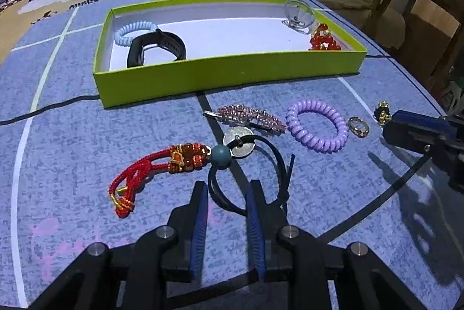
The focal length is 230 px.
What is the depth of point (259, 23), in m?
0.292
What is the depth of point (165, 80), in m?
0.166
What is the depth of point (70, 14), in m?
0.302
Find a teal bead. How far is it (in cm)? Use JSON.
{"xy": [222, 156], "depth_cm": 14.1}
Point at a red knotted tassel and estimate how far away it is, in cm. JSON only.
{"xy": [151, 170], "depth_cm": 13.2}
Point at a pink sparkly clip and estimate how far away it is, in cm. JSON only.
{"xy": [248, 116], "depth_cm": 17.2}
